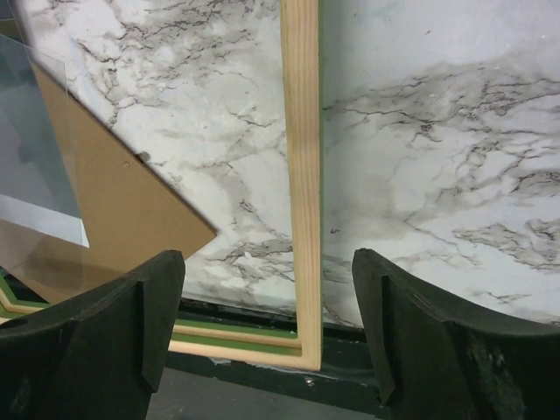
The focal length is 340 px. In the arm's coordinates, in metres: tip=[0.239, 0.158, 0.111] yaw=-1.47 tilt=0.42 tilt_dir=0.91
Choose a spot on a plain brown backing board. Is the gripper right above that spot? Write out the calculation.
Plain brown backing board: at (135, 219)
Going straight down, the gripper lands at: (304, 189)
Error right in the picture ≈ -0.162 m
Error up in the picture ≈ -0.074 m
Picture right, in the arm's axes = (cos(yaw), sin(yaw)) = (cos(-1.47), sin(-1.47)) = (0.101, -0.995)
Picture up, in the arm's axes = (-sin(yaw), cos(yaw)) = (0.995, 0.101)
Move = error right × picture right + error up × picture up = -0.162 × (0.101, -0.995) + (-0.074) × (0.995, 0.101) = (-0.090, 0.154) m
New position = tip + move = (0.239, 0.158) + (-0.090, 0.154) = (0.149, 0.312) m
Length of the move = √((-0.090)² + 0.154²) = 0.178 m
Lined up (within 0.02 m)? 0.178 ≥ 0.02, so no
